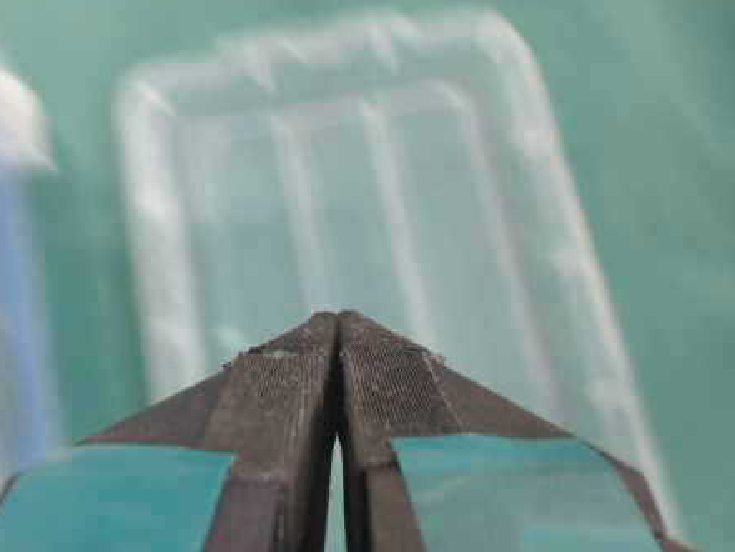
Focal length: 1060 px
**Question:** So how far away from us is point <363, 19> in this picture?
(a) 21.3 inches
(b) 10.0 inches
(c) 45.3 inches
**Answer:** a

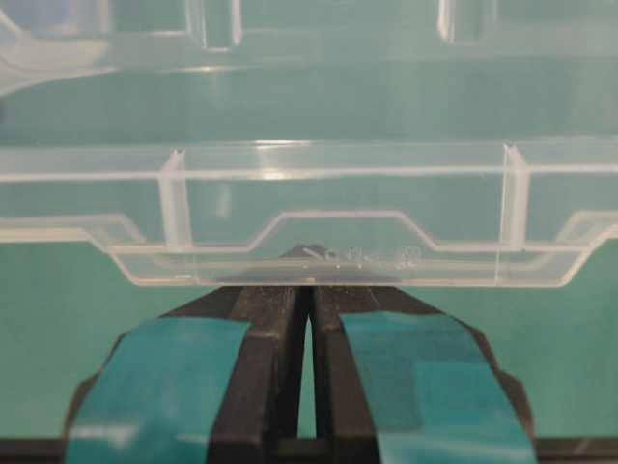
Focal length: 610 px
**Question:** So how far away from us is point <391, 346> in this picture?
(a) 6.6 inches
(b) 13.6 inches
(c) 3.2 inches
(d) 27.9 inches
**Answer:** c

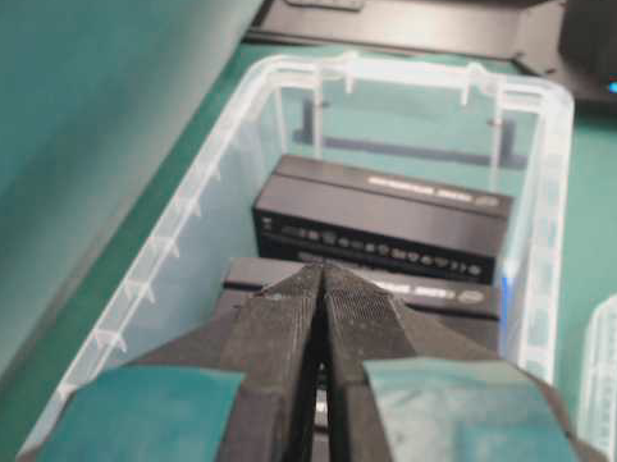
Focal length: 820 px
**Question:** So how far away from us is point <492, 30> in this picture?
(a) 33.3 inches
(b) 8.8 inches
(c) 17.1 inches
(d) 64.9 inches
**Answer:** a

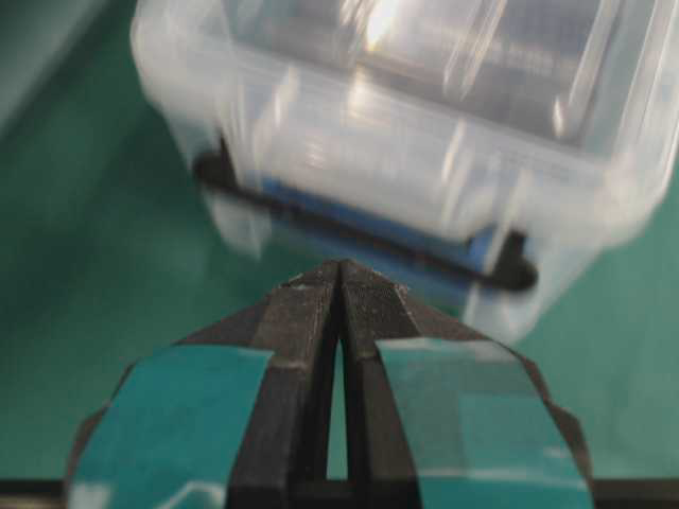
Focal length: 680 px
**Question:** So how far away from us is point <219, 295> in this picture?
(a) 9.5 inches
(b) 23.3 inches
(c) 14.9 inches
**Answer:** c

